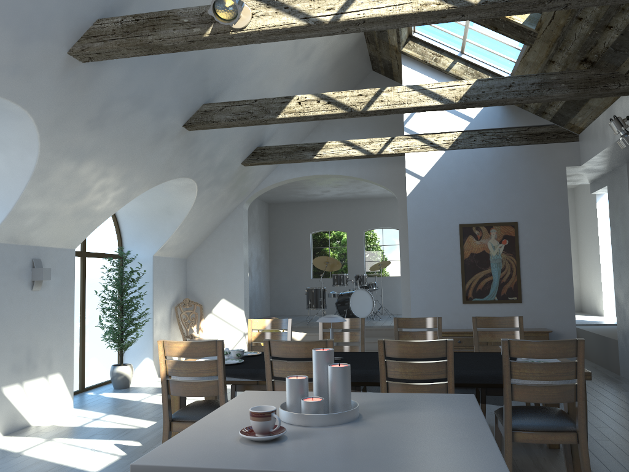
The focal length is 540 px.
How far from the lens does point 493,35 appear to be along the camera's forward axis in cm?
636

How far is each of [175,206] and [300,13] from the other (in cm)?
468

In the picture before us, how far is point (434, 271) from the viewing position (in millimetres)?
7233

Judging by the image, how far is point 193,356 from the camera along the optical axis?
11.9 ft

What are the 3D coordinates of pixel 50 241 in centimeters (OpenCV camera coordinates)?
(-280, 6, 579)

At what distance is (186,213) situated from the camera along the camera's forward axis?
788cm

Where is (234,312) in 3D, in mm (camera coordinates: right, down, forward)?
(-1321, 1270, 9043)

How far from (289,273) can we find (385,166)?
6.11 meters

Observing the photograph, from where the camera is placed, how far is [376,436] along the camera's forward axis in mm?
1742

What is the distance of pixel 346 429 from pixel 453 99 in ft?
14.1

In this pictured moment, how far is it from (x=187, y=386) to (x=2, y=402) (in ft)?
8.55

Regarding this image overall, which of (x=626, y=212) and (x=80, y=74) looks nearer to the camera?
(x=80, y=74)

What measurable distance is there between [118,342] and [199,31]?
486cm

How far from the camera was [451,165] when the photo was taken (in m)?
7.30

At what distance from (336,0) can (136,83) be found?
2.12 metres

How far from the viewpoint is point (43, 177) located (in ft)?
16.1

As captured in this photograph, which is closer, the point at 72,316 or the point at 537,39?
the point at 537,39

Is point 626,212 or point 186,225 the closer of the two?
point 626,212

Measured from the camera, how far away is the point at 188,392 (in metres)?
3.66

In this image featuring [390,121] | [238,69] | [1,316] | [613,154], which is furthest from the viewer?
[390,121]

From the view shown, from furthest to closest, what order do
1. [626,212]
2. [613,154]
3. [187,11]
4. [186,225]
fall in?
[186,225] → [626,212] → [613,154] → [187,11]

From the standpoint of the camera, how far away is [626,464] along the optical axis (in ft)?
13.0

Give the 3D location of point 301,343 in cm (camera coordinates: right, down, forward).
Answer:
(-8, 68, 348)
